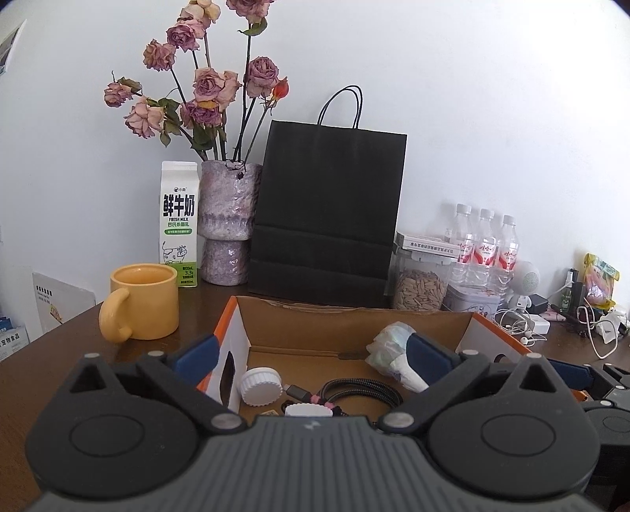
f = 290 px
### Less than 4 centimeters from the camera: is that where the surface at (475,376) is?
no

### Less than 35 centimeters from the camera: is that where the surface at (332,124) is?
no

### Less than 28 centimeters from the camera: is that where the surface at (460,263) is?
no

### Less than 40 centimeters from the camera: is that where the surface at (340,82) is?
no

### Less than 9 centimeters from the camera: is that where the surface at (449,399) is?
yes

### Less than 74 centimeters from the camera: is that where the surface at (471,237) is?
yes

